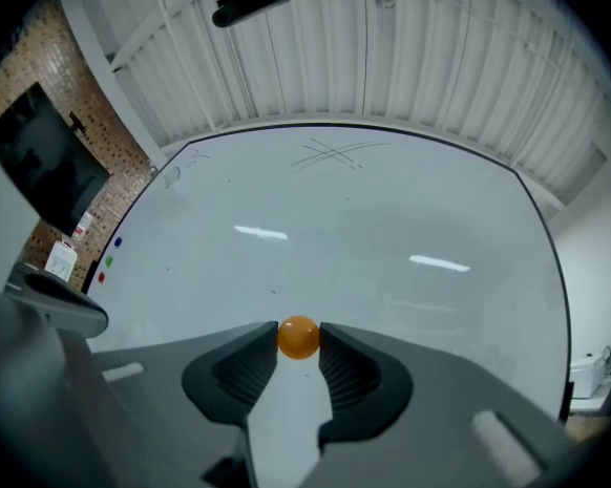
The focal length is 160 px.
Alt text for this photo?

A gripper holds a small orange ball in front of a large whiteboard.

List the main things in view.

Orange ball, gripper, whiteboard, dark screen, colored magnets or markers, white ceiling

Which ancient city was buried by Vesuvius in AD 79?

Pompeii (Herculaneum was buried too)

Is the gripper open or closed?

It is closed around a small orange ball.

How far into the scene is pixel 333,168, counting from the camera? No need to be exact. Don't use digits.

two hundred eighty-six millimetres

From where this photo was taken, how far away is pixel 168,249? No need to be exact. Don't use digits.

two hundred forty-one millimetres

